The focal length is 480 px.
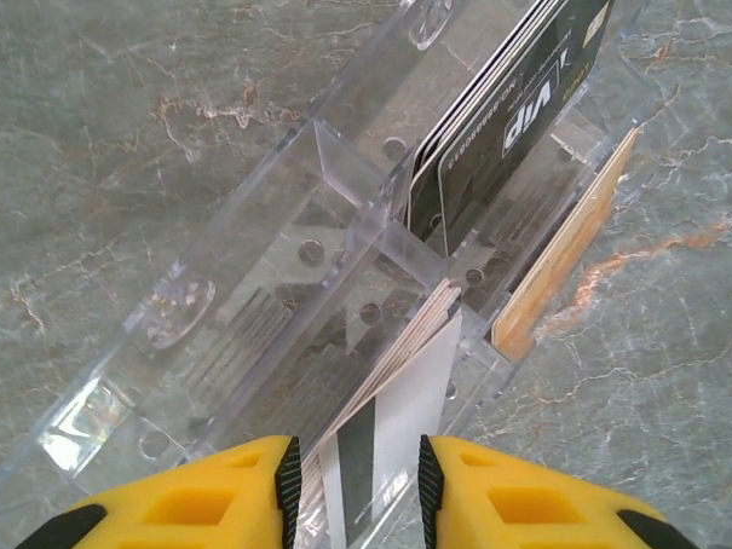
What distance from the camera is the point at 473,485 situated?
0.228 feet

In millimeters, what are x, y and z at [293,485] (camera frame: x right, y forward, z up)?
(-14, 88, -40)

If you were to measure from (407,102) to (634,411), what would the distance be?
0.165 m

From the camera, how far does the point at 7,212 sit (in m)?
0.177

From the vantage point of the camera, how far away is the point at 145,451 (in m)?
0.176

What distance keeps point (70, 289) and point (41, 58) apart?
0.093m

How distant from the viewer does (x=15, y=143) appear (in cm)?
18.0

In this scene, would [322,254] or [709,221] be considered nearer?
[322,254]

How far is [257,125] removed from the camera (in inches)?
7.66

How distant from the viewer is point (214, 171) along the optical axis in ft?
0.624

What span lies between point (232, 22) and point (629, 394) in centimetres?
23.1

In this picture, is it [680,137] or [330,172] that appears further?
[680,137]

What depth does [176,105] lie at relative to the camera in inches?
7.50

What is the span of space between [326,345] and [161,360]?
6.3cm

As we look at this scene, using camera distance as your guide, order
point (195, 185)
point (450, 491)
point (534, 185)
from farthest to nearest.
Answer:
point (534, 185), point (195, 185), point (450, 491)

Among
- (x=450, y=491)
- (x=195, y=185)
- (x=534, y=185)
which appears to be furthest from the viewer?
(x=534, y=185)

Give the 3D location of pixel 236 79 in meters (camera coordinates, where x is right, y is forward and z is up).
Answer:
(-0.053, 0.195, 0.081)

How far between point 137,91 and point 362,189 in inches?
3.89

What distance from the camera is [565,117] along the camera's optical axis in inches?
8.48

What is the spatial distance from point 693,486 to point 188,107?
0.267 metres

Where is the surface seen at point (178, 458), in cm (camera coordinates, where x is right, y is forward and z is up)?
(-7.1, 17.7, -7.0)

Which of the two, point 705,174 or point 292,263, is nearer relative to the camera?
point 292,263

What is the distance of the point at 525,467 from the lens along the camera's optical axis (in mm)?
76
